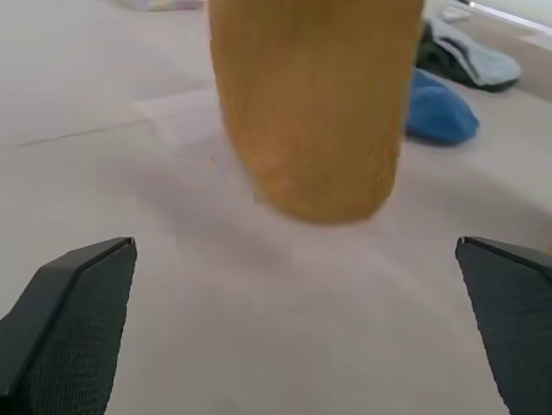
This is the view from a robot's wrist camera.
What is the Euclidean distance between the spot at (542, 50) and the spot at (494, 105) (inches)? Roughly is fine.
It comes to 11 in.
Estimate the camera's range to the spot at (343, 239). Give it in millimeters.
Roughly 231 mm.
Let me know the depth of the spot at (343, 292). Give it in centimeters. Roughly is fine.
Its depth is about 20 cm.
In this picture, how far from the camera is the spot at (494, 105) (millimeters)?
Roughly 432 mm.
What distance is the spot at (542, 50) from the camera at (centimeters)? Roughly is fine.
Looks like 63 cm.
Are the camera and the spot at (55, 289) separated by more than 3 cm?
yes
